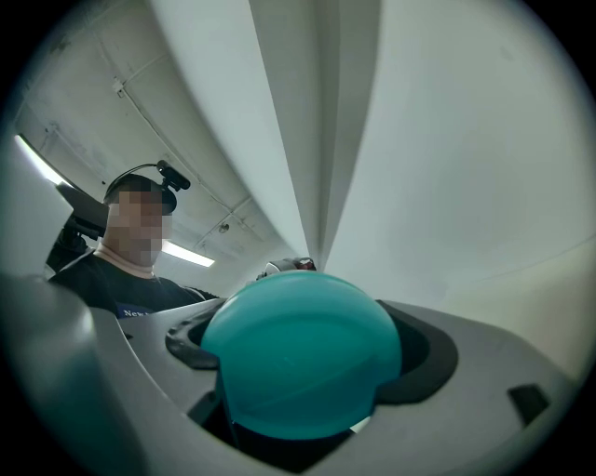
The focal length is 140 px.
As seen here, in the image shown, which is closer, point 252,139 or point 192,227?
point 252,139

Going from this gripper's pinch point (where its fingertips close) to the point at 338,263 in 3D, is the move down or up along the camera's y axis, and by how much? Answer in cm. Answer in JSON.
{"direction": "down", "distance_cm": 26.1}

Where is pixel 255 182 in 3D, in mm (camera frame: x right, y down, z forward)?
(-391, -433, 1120)

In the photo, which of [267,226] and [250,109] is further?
[267,226]

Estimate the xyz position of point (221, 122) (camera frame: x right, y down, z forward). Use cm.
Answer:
(-49.5, -68.5, 65.8)

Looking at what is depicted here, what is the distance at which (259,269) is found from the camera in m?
3.596

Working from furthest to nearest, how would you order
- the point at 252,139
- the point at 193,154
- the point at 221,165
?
1. the point at 221,165
2. the point at 193,154
3. the point at 252,139

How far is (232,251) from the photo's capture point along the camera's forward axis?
3439 millimetres

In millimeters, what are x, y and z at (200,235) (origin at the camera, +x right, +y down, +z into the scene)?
(-2026, 37, 2469)

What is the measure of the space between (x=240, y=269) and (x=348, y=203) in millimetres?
3794

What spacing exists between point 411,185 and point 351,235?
19.54 inches

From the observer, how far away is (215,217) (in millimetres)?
2453

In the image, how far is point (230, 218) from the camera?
2.661m

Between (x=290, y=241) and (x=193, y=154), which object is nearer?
(x=193, y=154)

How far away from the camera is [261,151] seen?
1.683 ft

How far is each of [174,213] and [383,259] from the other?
2727 mm

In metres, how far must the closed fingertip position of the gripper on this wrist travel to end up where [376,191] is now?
0.436

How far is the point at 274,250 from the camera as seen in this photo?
12.138 ft

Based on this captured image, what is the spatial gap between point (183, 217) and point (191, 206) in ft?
0.751

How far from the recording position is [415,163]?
248mm

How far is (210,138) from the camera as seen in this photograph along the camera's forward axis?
1.330 m

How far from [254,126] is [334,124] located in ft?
0.872

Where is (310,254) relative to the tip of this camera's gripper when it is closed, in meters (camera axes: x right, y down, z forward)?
(0.099, 0.167, 1.397)

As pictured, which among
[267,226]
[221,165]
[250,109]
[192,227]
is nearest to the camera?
[250,109]

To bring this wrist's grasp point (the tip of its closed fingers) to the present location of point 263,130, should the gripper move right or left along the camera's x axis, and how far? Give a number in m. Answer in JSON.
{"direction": "left", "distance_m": 0.116}

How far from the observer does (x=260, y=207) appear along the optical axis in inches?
94.10

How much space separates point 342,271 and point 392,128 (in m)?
1.474
